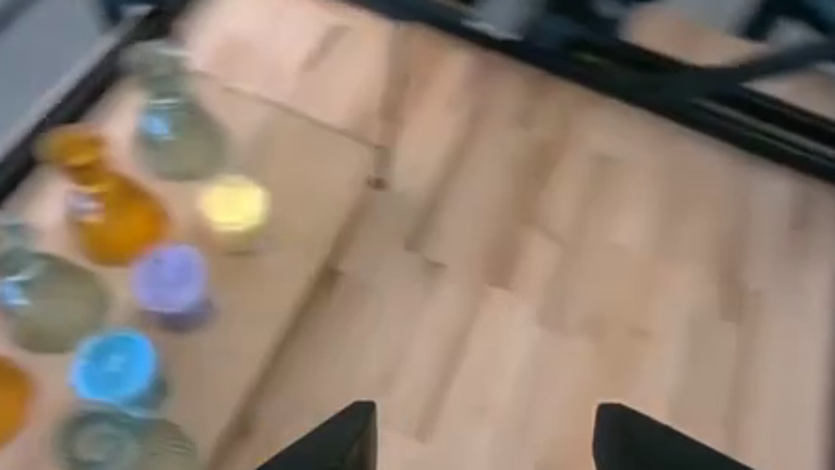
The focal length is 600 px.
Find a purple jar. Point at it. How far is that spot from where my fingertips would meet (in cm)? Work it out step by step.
Where the fingertips would meet: pixel (489, 427), depth: about 11.0 cm
Purple jar: pixel (168, 273), depth: about 40.9 cm
Forward = object depth - fingertip depth = 40.9 - 11.0 = 29.9 cm
Right of the fingertips: about -19.3 cm
Down from the fingertips: about -5.3 cm
Straight-line distance = sqrt(forward^2 + right^2 + down^2) = sqrt(29.9^2 + (-19.3)^2 + (-5.3)^2) = 36.0 cm
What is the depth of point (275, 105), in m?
0.534
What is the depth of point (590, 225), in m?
0.594
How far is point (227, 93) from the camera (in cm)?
53.4
